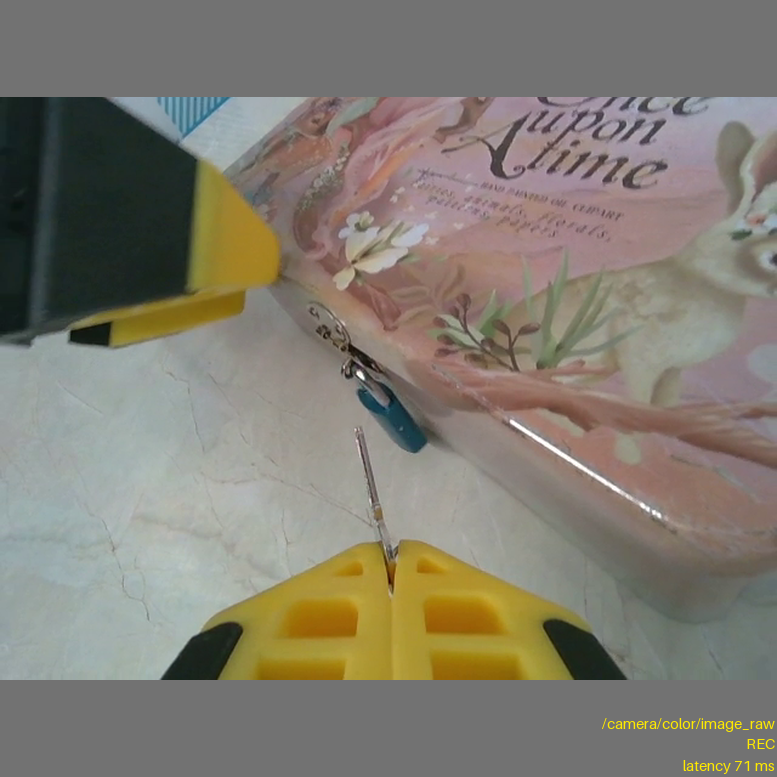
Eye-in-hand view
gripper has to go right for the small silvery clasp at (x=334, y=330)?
No.
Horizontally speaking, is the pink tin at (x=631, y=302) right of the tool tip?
Yes.
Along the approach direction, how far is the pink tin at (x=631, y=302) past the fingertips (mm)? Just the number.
34
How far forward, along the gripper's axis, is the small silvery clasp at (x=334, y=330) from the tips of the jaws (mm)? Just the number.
80
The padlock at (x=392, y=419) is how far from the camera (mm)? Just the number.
173
